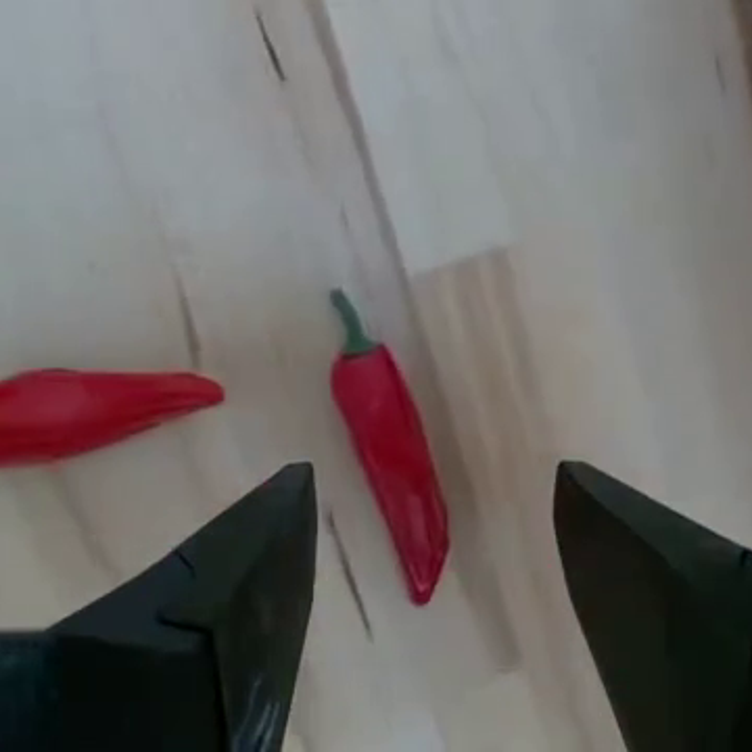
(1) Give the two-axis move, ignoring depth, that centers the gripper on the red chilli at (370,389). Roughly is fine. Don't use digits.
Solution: left by eleven millimetres / up by seven millimetres
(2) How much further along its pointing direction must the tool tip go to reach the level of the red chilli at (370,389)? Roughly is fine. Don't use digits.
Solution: twenty-nine millimetres
